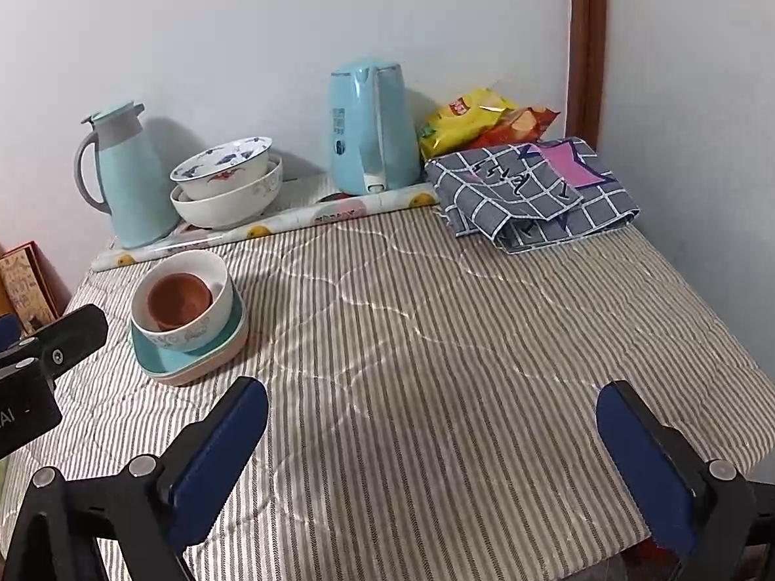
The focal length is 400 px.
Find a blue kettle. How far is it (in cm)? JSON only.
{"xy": [376, 157], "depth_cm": 54.0}
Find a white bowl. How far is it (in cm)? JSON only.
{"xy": [208, 266], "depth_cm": 39.9}
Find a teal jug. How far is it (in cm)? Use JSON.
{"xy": [131, 174], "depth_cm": 50.3}
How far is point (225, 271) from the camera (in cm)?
38.0
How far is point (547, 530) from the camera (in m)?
0.247
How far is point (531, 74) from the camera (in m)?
0.719
